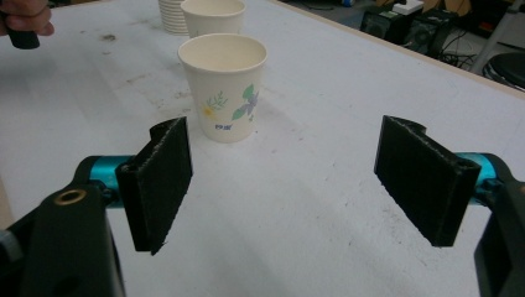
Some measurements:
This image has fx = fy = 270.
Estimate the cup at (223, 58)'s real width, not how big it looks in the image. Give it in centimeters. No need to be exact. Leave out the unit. 6
